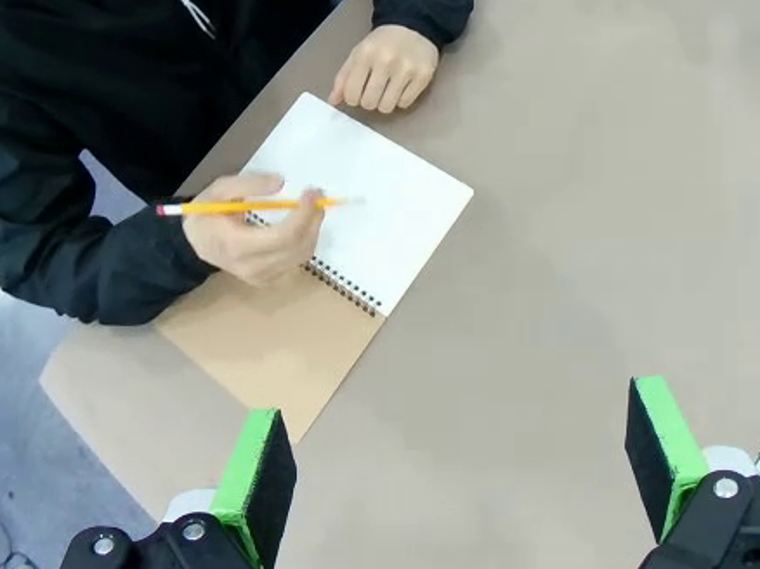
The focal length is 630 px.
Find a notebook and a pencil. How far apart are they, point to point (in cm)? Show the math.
Notebook: at (283, 344), depth ≈ 55.6 cm
Pencil: at (228, 209), depth ≈ 48.1 cm
Gap across the image ≈ 12.5 cm
Depth gap = 55.6 − 48.1 = 7.5 cm
Distance = √(gap across the image² + depth gap²) = √(12.5² + 7.5²) = 14.6 cm
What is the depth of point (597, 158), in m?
0.56
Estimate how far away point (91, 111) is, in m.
0.56
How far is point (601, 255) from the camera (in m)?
0.53
